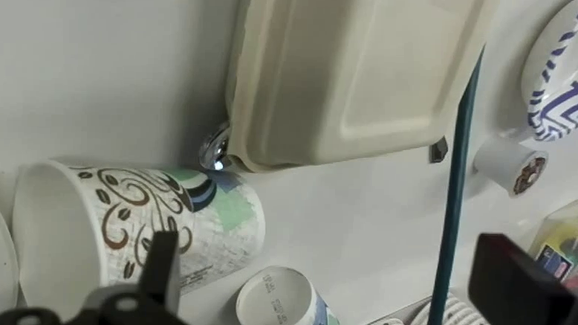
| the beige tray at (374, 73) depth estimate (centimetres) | 26.5 |
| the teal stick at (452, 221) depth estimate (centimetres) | 34.0 |
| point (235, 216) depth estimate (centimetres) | 28.4 |
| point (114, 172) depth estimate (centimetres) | 24.5 |
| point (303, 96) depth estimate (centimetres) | 25.6 |
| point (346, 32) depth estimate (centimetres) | 24.2 |
